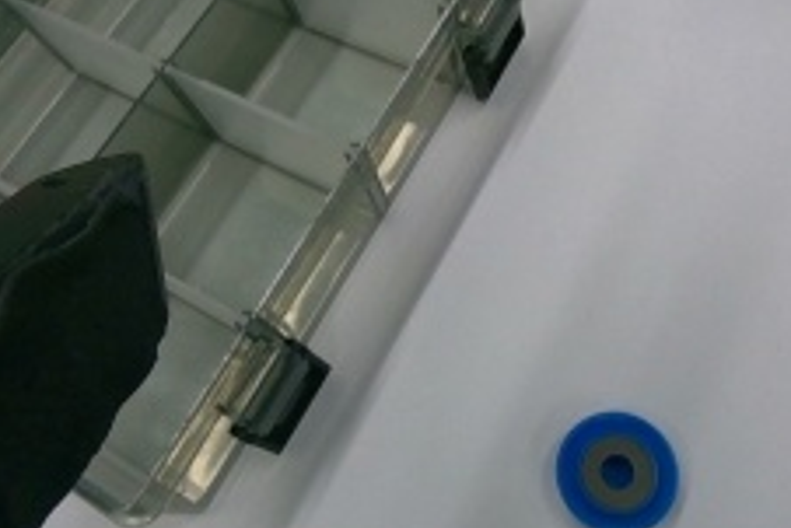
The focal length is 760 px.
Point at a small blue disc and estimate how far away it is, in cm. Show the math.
Pixel: (617, 463)
Edge pixels: (558, 473), (677, 473)
Apparent size = 677 − 558 = 119 px
True size ≈ 2.9 cm
Distance from the camera = focal length × true size ÷ apparent size = 760 × 2.9 ÷ 119 = 18.5 cm
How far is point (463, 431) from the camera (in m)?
0.200
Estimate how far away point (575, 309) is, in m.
0.209
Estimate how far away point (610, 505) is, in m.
0.183
